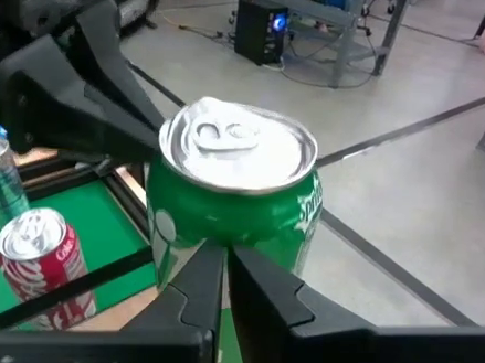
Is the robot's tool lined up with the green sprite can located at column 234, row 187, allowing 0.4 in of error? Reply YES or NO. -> NO
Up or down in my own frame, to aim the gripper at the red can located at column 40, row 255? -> The gripper should go down.
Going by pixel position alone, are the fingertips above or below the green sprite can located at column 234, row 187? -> In the image, the fingertips are below the green sprite can located at column 234, row 187.
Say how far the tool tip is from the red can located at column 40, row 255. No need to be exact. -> Estimated at 8 in.
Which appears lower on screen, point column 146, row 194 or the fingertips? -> In the image, the fingertips appear lower than point column 146, row 194.
